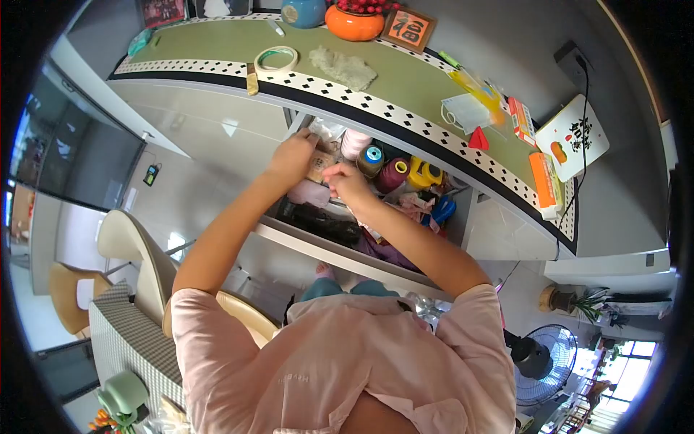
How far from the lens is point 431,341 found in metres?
0.252

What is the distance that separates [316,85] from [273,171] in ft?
0.659

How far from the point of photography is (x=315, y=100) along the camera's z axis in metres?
0.365

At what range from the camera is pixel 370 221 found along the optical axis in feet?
1.103

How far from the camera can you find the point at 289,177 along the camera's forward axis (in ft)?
1.051

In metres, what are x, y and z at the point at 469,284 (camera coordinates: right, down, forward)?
(0.187, 0.099, 0.289)

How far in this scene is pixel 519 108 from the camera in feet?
1.336

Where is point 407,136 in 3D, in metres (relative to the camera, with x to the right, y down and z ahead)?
(0.114, -0.152, 0.376)

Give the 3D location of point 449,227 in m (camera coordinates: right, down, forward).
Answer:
(0.238, 0.020, 0.471)

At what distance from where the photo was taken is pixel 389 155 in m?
0.416

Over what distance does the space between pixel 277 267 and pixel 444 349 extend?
52.14 inches

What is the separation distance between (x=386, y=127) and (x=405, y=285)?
27.7 centimetres

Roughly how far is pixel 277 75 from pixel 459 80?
1.359 ft

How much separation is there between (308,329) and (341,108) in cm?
38.1

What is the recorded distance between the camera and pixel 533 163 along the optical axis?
1.268 ft

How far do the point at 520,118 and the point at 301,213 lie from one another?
60.6cm

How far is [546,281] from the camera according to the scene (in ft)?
4.598

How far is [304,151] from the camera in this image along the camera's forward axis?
0.334 meters
